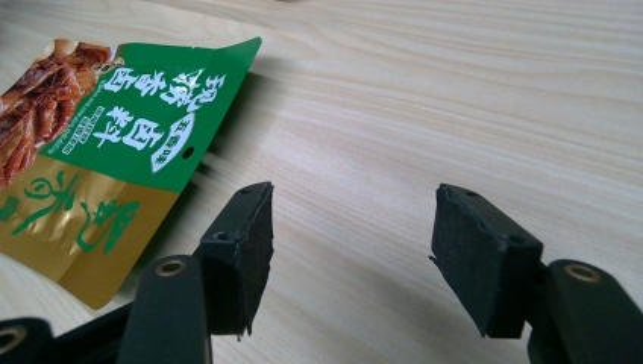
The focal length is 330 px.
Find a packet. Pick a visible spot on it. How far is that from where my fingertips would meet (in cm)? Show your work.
Where the fingertips would meet: at (347, 201), depth ≈ 11.2 cm
Packet: at (112, 109), depth ≈ 21.3 cm
Forward = object depth − fingertip depth = 21.3 − 11.2 = 10.1 cm
Right of the fingertips ≈ -14.4 cm
Down from the fingertips ≈ -5.3 cm
Total distance = √(forward² + right² + down²) = √(10.1² + (-14.4)² + (-5.3)²) = 18.4 cm
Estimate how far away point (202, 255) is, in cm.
6.9
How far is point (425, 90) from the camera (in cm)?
17.6
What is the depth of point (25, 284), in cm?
17.4
